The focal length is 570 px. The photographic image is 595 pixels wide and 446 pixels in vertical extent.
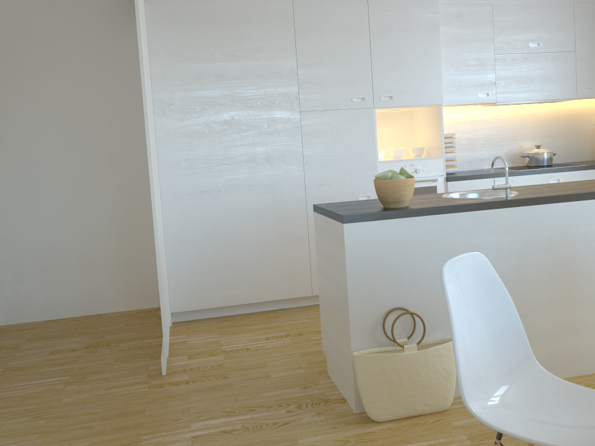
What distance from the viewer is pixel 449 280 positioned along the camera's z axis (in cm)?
177

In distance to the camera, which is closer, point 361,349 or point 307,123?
point 361,349

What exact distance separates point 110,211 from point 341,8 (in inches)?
98.5

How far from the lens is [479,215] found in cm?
279

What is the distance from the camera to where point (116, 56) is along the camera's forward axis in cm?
460

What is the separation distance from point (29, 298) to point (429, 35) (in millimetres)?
3884

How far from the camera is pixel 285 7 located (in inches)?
167

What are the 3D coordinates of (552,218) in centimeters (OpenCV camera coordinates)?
(128, -3, 287)

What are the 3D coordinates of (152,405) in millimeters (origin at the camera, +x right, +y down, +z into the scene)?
(-746, 941, 3009)

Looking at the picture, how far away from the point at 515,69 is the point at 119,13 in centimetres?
340

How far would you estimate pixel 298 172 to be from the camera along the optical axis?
4412 millimetres

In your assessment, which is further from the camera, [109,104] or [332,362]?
[109,104]

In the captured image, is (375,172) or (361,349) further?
(375,172)

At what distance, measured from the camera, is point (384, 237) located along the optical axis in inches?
106

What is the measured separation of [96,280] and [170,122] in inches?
61.1

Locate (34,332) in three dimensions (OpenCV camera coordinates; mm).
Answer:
(-2012, 835, 4427)

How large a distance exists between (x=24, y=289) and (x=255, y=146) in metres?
2.23

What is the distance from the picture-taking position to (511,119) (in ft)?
17.6

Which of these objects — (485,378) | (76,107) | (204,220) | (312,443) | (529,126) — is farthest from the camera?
(529,126)

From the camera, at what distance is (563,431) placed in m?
1.61

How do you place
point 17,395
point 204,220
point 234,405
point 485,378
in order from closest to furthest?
point 485,378, point 234,405, point 17,395, point 204,220

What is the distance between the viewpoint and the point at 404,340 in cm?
275

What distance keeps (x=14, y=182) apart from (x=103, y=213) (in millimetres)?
728
